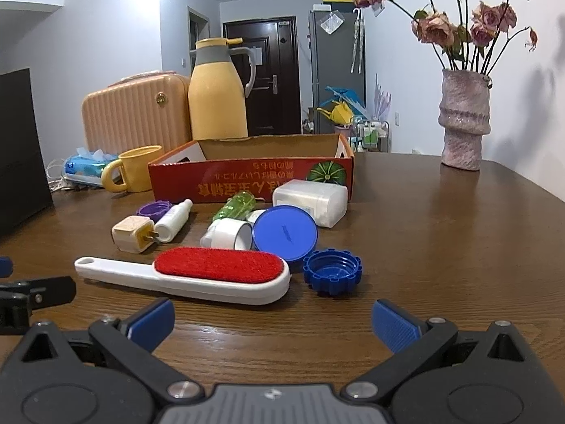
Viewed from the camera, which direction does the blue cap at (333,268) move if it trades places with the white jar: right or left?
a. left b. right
a.
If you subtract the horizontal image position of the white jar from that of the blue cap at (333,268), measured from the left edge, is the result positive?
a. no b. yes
b.
